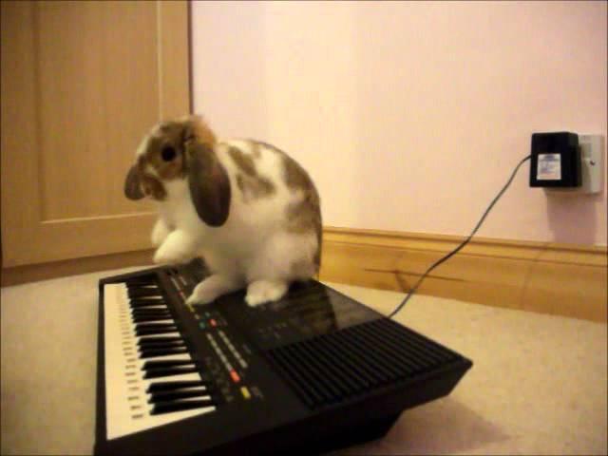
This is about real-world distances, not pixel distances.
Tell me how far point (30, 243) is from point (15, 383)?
0.16 m

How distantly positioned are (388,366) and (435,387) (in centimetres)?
4

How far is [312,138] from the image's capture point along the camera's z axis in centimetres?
103

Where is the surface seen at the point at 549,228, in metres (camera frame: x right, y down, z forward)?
(0.45, 0.00, 0.85)

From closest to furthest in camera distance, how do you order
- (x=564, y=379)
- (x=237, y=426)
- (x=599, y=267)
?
1. (x=237, y=426)
2. (x=564, y=379)
3. (x=599, y=267)

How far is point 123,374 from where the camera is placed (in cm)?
41

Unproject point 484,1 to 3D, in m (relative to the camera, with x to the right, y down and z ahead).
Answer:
(0.35, -0.44, 0.88)

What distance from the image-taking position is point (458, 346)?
542 millimetres

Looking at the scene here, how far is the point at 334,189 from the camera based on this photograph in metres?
1.01

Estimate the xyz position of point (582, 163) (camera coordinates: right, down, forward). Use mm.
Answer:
(484, -111, 798)

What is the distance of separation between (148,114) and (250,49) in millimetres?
456

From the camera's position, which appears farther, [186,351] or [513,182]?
[513,182]

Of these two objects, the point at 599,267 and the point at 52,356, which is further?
the point at 599,267

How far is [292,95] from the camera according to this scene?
3.38 ft

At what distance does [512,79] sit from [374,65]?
289 mm

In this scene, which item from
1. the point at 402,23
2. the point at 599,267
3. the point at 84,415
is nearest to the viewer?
the point at 84,415

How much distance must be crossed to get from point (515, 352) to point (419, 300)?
7.2 inches

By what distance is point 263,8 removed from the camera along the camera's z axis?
101 cm

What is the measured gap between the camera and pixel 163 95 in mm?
684

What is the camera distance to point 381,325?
465mm

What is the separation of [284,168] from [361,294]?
199 mm

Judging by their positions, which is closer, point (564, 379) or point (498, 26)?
point (564, 379)

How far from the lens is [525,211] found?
0.87m
